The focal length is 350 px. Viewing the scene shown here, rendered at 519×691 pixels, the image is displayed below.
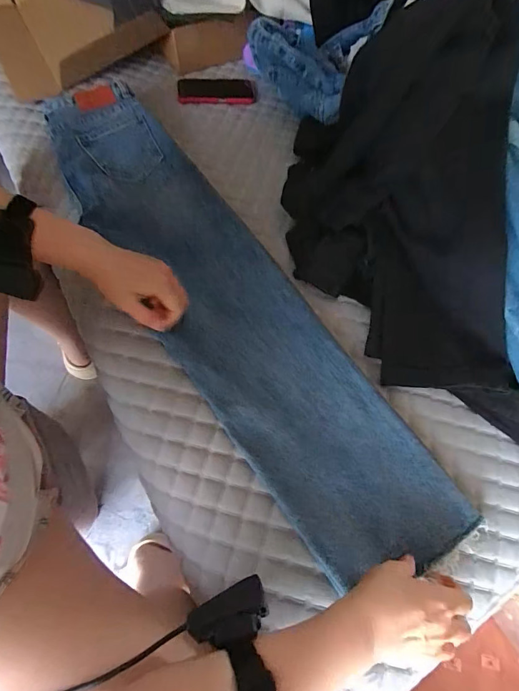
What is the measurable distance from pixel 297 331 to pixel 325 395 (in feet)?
0.337

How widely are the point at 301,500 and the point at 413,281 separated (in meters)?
0.342

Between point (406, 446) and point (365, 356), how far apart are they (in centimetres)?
13.9

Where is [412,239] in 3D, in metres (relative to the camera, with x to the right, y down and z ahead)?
(0.222, -0.153, 0.506)

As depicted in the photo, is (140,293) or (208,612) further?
(140,293)

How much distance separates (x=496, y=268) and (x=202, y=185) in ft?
1.588

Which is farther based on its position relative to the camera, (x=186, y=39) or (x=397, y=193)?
(x=186, y=39)

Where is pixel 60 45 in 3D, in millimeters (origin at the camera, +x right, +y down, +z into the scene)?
(-469, -708, 876)

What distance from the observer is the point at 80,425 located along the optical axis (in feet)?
2.825

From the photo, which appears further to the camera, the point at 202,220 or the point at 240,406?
the point at 202,220

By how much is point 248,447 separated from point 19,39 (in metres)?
1.128

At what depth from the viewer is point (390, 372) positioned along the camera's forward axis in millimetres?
495

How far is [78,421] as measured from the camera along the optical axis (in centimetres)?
86.5

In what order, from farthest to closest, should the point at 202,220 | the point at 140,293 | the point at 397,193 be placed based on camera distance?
the point at 202,220 → the point at 397,193 → the point at 140,293

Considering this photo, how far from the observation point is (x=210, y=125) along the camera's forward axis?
0.746m

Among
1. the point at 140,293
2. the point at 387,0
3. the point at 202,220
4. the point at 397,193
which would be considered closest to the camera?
the point at 140,293

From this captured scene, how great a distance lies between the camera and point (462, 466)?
1.455 feet

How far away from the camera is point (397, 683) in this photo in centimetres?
34.7

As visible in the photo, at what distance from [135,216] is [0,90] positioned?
0.495 m

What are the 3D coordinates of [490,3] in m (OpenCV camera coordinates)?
(0.278, -0.410, 0.427)

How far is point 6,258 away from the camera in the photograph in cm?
39.9

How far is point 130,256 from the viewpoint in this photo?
44.7cm

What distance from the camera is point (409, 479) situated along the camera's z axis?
421mm
